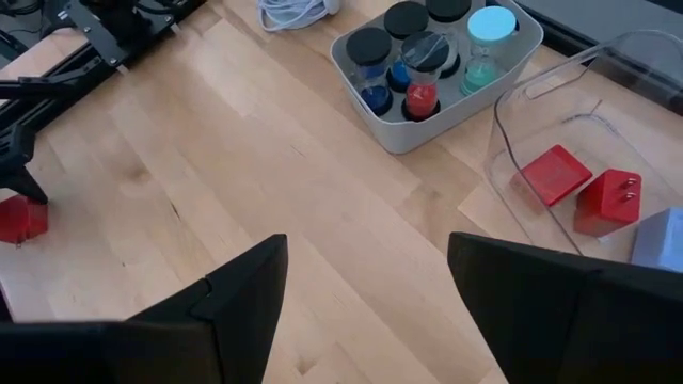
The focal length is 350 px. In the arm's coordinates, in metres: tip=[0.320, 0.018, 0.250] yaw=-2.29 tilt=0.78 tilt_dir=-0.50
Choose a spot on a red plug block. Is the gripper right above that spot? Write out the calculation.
Red plug block: pixel (608, 203)
Spot straight below the gripper: (406, 310)
Error right in the image ≈ 0.181 m
Error up in the image ≈ 0.083 m
Image right, in the arm's axes = (cos(yaw), sin(yaw)) = (cos(-2.29), sin(-2.29)) = (-0.659, -0.752)
Image up, in the arm's axes = (-sin(yaw), cos(yaw)) = (0.752, -0.659)
Move = error right × image right + error up × image up = 0.181 × (-0.659, -0.752) + 0.083 × (0.752, -0.659) = (-0.057, -0.191) m
Goal = tip + move = (0.320, 0.018) + (-0.057, -0.191) = (0.263, -0.173) m
Length of the move = √((-0.057)² + (-0.191)²) = 0.199 m
Lined up (within 0.02 m)? 0.199 ≥ 0.02, so no
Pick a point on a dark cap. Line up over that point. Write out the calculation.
Dark cap: pixel (368, 43)
Spot straight below the gripper: (406, 310)
Error right in the image ≈ -0.016 m
Error up in the image ≈ 0.252 m
Image right, in the arm's axes = (cos(yaw), sin(yaw)) = (cos(-2.29), sin(-2.29)) = (-0.659, -0.752)
Image up, in the arm's axes = (-sin(yaw), cos(yaw)) = (0.752, -0.659)
Move = error right × image right + error up × image up = -0.016 × (-0.659, -0.752) + 0.252 × (0.752, -0.659) = (0.200, -0.154) m
Goal = tip + move = (0.320, 0.018) + (0.200, -0.154) = (0.520, -0.136) m
Length of the move = √(0.200² + (-0.154)²) = 0.252 m
Lined up before moving (within 0.02 m)? 0.252 ≥ 0.02, so no
